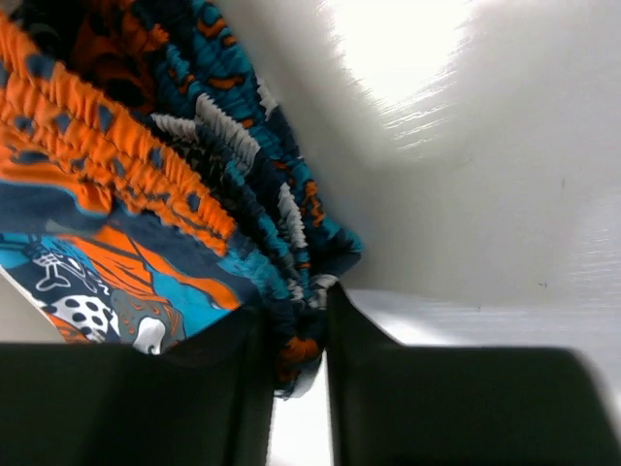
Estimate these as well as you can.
line length the shorts at 147,146 to pixel 503,249: 0.094m
the shorts at 147,146 camera range: 0.093m
pixel 204,198 depth value: 0.098m
pixel 160,86 observed depth: 0.106m
pixel 301,295 range from camera: 0.114m
distance from camera to pixel 234,341: 0.080m
estimated depth of pixel 296,149: 0.113m
